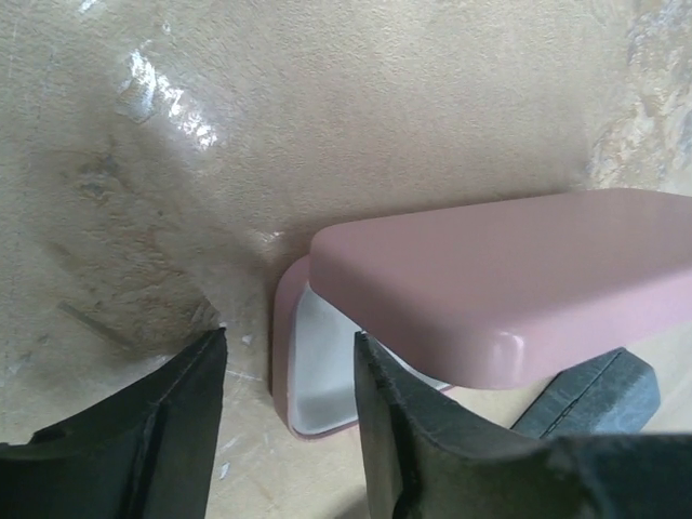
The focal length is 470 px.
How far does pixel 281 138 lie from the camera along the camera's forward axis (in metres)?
0.132

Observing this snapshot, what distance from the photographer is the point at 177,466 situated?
0.090 m

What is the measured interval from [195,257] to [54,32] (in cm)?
6.4

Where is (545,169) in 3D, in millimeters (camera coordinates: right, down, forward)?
(84, -38, 202)

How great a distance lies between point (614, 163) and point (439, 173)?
11.1 centimetres

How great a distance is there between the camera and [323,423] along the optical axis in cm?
16.9

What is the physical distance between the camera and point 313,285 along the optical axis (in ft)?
0.419

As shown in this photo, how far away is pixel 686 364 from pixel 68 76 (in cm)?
49.0

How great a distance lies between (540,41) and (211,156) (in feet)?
0.413

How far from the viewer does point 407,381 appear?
0.101 m

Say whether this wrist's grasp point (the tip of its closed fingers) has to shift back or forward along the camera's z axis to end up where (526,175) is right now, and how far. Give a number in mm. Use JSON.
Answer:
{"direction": "forward", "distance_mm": 50}

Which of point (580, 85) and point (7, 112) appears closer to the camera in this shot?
point (7, 112)

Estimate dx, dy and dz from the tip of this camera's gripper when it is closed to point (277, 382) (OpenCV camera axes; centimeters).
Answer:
(-0.5, 1.7, 1.3)

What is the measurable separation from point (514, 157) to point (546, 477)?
6.66 inches

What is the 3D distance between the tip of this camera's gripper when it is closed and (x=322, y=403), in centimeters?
3.9

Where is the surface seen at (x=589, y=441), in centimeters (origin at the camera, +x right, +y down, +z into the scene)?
(1.7, 1.3, 3.4)

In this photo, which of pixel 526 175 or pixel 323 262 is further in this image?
pixel 526 175

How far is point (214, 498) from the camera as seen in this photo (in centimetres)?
17.6

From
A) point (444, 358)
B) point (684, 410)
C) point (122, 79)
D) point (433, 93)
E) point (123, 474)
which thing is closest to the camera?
point (123, 474)

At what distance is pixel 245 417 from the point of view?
167mm

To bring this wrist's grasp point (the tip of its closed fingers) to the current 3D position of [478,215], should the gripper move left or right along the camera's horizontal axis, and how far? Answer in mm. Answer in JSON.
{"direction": "right", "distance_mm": 62}

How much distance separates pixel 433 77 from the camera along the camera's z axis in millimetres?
152

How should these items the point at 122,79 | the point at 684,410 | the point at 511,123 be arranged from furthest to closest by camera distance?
the point at 684,410, the point at 511,123, the point at 122,79

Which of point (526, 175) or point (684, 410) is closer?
point (526, 175)

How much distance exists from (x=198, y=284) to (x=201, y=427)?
43 millimetres

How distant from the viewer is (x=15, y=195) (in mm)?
102

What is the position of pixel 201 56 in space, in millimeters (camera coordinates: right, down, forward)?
(-36, -50, 112)
